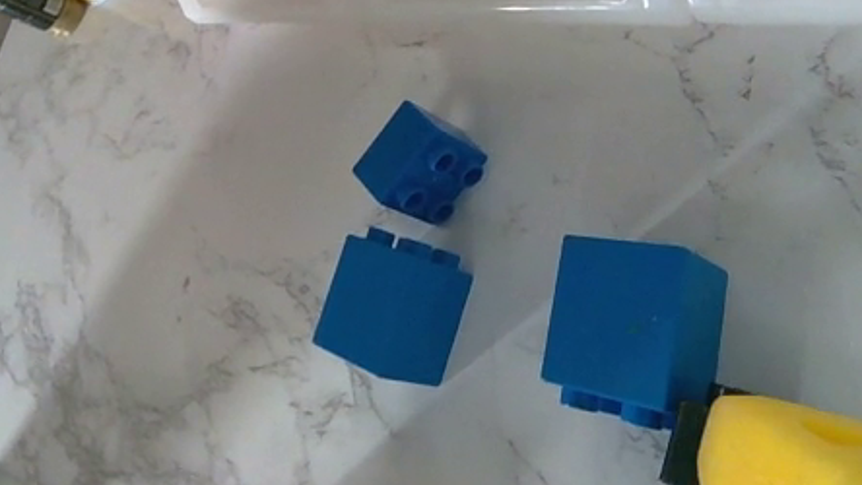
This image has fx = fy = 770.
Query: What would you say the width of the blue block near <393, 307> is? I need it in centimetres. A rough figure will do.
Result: 4 cm
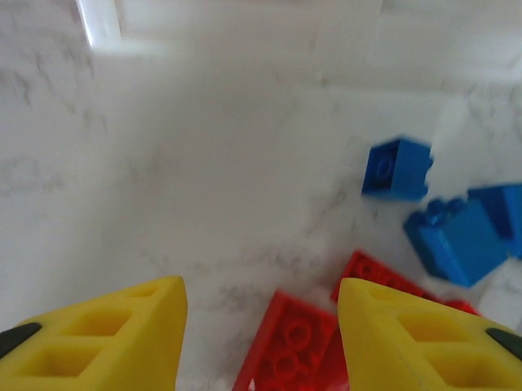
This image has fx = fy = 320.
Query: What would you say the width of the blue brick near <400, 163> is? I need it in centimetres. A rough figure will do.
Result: 3 cm
